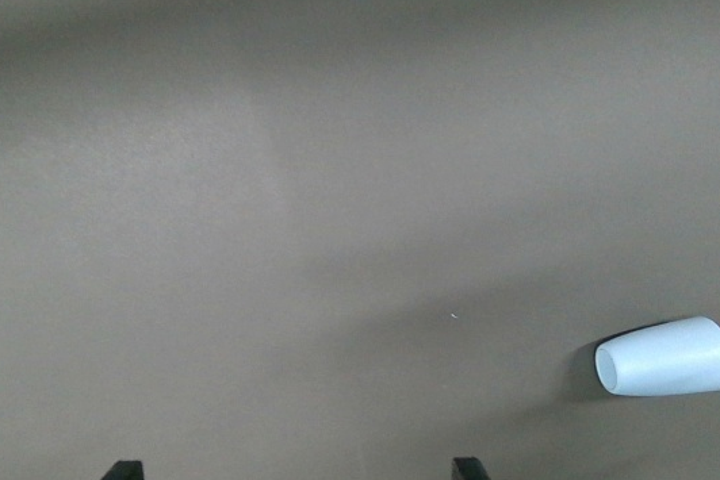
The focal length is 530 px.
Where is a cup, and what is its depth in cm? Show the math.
Position in the image: (682, 356)
Opposite edges: (660, 325), (668, 393)
Size in the image = sqrt((668 - 660)^2 + (393 - 325)^2) = 68 px
Physical size ≈ 7.0 cm
Distance from the camera = focal length * physical size / size in the image = 530 * 7.0 / 68 = 54.6 cm
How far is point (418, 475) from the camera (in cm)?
58.6
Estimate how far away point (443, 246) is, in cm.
53.5
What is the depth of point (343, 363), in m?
0.551
